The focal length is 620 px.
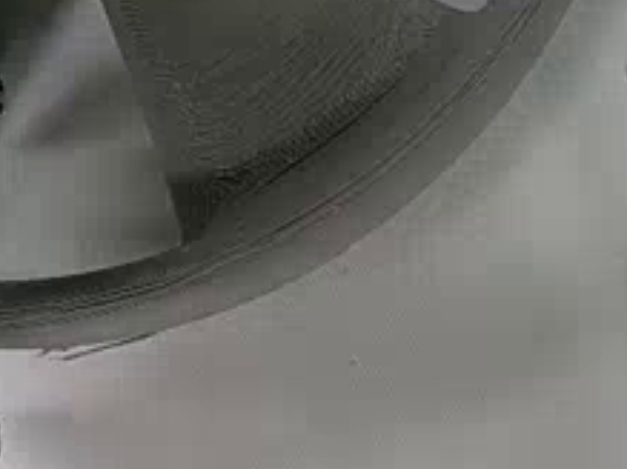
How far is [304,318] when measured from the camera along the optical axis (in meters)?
0.17

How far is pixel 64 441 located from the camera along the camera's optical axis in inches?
6.64

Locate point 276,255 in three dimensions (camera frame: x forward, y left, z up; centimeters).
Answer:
(13.3, 0.8, -0.5)

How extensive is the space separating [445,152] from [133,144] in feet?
0.29

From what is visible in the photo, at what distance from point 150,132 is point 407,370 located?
0.311ft

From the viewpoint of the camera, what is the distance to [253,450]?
167 millimetres

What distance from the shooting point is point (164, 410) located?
0.555 ft

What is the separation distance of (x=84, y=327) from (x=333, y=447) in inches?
2.99

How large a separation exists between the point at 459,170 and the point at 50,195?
11.6cm

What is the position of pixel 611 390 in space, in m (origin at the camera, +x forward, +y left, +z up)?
(0.166, -0.078, -0.041)

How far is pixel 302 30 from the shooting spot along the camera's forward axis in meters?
0.17

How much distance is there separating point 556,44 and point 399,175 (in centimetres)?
7.6

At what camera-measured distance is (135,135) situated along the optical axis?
174 millimetres

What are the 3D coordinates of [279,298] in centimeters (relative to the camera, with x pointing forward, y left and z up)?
(17.2, 1.0, -1.8)

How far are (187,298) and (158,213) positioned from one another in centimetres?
4.8

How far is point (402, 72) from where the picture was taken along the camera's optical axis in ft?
0.53

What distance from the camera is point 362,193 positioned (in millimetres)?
135

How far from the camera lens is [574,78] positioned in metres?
0.18
